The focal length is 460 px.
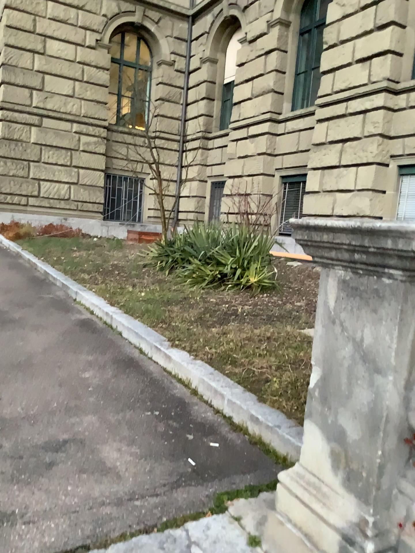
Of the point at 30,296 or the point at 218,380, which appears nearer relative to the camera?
the point at 218,380

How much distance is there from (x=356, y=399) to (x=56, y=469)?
1201 millimetres

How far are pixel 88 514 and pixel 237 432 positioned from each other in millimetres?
1011

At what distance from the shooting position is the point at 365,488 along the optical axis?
139cm

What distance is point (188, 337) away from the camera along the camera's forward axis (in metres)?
3.47

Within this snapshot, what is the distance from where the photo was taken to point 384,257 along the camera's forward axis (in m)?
1.27

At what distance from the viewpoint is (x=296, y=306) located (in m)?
4.39

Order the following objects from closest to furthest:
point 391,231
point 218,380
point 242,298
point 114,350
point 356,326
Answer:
point 391,231, point 356,326, point 218,380, point 114,350, point 242,298

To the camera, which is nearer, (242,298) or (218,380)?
(218,380)

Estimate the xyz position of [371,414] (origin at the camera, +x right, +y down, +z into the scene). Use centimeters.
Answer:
(49, 43, 135)

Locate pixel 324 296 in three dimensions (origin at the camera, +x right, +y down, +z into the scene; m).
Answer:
(0.40, 0.09, 1.55)

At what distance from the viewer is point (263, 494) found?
177cm

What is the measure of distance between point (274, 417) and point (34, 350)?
6.23 feet

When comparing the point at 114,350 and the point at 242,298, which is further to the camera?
the point at 242,298

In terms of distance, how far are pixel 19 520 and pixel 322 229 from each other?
1.37 meters

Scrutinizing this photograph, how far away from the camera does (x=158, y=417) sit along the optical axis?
7.82 feet

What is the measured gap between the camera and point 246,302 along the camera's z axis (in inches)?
182

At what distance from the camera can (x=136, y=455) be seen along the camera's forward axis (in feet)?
6.48

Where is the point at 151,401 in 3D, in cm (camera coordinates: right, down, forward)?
(-31, 74, 256)

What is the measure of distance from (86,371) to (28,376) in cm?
35

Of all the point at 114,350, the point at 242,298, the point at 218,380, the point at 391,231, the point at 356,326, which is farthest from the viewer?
the point at 242,298

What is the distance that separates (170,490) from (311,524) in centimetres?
54

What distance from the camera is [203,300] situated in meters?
4.80
